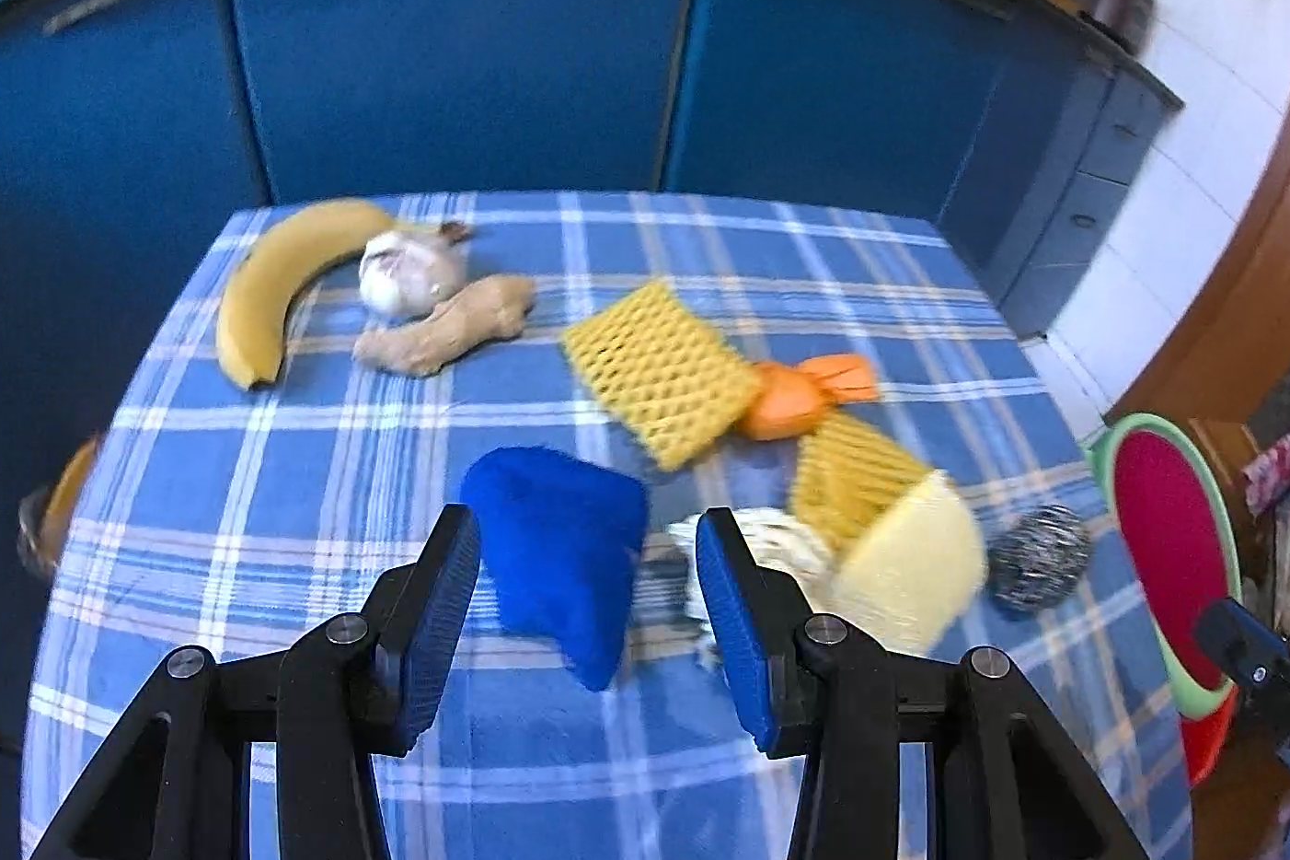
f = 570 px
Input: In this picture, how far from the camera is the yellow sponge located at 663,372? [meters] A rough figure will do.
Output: About 0.23 meters.
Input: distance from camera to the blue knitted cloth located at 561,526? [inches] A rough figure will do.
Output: Estimated at 7 inches.
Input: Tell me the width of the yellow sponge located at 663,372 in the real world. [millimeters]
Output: Looks like 54 millimeters.
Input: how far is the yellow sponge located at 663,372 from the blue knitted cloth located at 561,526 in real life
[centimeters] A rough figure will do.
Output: Approximately 8 centimeters.
